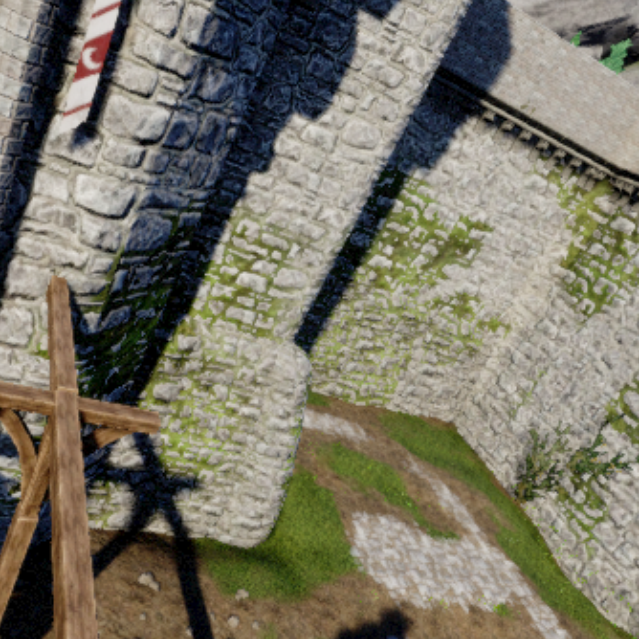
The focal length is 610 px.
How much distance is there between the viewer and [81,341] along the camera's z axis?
1051 cm

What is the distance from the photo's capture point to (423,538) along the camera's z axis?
21318 millimetres

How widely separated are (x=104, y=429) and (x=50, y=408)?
0.78 metres

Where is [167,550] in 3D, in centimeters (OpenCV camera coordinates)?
(-409, 620, 1550)

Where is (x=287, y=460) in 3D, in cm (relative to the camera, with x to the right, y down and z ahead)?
(-93, 393, 1672)

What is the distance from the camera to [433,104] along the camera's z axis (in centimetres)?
2400

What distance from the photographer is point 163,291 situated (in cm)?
1230

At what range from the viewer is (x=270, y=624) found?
14.5m

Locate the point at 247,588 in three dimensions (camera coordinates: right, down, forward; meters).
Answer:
(-1.87, 6.95, 15.12)

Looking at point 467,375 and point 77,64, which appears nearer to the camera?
point 77,64

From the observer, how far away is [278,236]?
1474 cm

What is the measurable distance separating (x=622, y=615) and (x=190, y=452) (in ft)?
57.9

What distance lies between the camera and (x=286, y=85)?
519 inches

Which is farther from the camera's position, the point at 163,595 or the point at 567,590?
the point at 567,590

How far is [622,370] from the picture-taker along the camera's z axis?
85.2 feet

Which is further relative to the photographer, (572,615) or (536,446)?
(536,446)

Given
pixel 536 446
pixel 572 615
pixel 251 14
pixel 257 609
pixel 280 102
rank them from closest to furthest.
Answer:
pixel 251 14
pixel 280 102
pixel 257 609
pixel 572 615
pixel 536 446

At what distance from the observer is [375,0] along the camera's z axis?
1314 cm

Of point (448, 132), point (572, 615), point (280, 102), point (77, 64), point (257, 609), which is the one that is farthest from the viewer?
point (448, 132)

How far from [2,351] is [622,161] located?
25942 millimetres

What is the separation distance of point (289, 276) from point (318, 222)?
146 cm

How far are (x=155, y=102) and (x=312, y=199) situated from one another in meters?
5.94

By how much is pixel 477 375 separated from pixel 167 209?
76.8 ft
